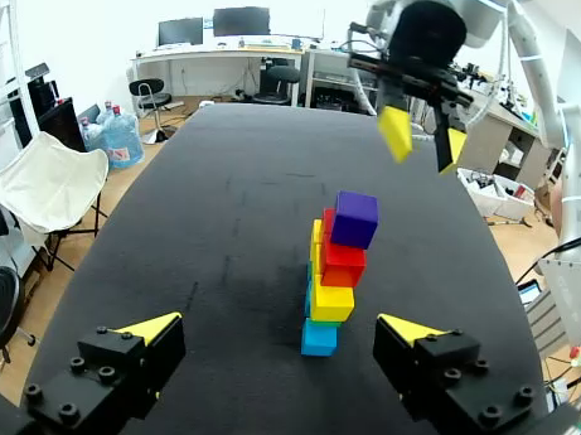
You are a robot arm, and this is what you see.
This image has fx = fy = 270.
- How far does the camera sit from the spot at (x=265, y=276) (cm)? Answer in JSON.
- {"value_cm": 31.7}
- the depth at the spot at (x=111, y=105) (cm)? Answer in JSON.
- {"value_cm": 162.5}
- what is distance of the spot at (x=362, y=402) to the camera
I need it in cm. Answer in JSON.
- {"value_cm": 20.9}
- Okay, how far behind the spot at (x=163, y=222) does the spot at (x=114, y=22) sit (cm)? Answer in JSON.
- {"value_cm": 127.6}
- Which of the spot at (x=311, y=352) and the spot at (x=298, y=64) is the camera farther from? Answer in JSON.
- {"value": "spot at (x=298, y=64)"}
